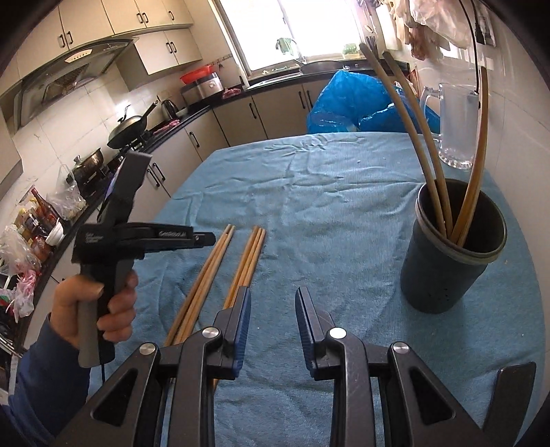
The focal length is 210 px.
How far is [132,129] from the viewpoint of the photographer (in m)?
0.962

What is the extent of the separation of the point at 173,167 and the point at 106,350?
121.4 centimetres

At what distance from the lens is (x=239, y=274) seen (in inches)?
9.92

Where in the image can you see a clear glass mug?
[457, 124]

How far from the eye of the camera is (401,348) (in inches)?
2.56

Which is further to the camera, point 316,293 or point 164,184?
point 164,184

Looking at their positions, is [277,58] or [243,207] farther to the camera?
[277,58]

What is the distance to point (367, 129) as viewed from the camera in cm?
44.5

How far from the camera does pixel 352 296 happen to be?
7.60 inches

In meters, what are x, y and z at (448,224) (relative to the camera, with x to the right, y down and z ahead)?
(0.139, -0.011, 0.122)

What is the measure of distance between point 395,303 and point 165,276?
30.5cm

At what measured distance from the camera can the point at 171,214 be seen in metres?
0.412

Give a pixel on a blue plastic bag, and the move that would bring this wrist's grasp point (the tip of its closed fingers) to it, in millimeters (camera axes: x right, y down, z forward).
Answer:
(357, 100), offset (291, -504, 428)

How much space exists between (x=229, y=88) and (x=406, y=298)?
2166 mm

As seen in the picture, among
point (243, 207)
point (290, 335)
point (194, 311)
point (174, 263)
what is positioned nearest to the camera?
point (290, 335)

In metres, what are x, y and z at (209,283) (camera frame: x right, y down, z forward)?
(-0.079, 0.056, 0.256)

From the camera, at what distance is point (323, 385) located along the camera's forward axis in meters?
0.144

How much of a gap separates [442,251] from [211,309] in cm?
23.2

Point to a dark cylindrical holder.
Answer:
(447, 261)

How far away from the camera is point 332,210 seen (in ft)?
0.910
